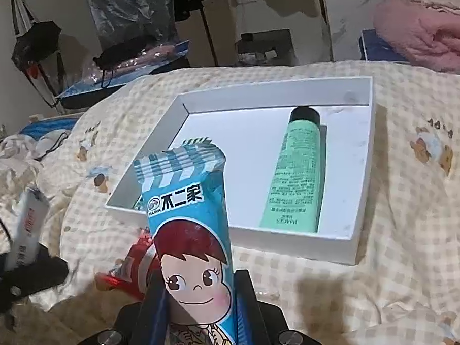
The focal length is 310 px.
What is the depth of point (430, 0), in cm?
45.8
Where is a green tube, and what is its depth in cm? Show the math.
Location: (295, 176)
Endpoints: (276, 164), (324, 177)
Size in the image = sqrt((324 - 276)^2 + (177 - 164)^2) = 50 px
Real size ≈ 4.5 cm
Distance from the camera = focal length * real size / size in the image = 310 * 4.5 / 50 = 27.9 cm
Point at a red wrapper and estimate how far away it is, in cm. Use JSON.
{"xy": [130, 262], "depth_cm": 26.3}
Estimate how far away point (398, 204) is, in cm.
26.4
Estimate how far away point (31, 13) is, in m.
1.411
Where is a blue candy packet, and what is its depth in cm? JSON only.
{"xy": [198, 273], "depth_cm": 10.5}
